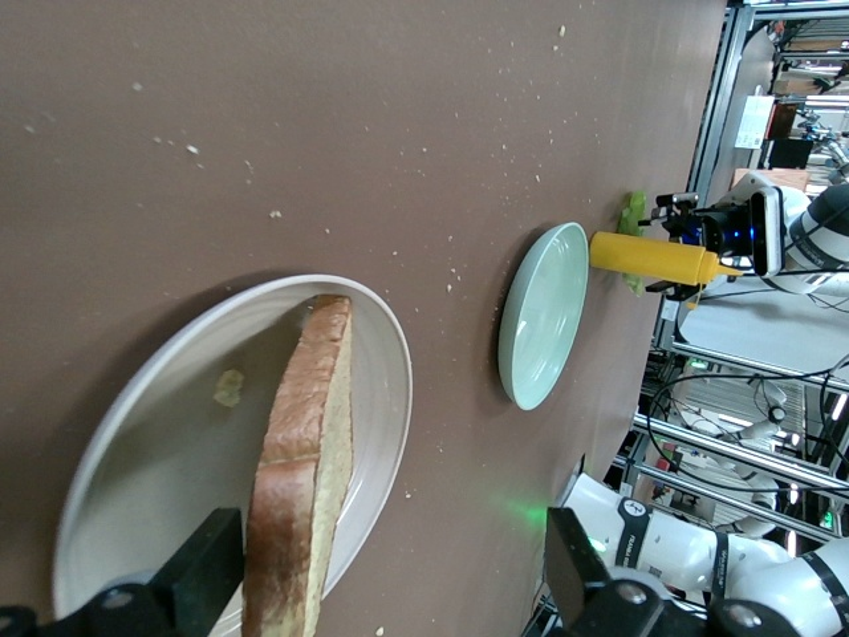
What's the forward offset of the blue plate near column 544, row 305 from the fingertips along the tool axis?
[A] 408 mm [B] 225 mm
[A]

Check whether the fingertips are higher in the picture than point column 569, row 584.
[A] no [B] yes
[B]

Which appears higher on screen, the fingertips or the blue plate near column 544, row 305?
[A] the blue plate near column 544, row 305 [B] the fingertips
[A]

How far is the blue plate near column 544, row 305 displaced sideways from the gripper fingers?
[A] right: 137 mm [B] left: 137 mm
[A]

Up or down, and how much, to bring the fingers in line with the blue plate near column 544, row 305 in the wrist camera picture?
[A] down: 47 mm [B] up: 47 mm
[B]

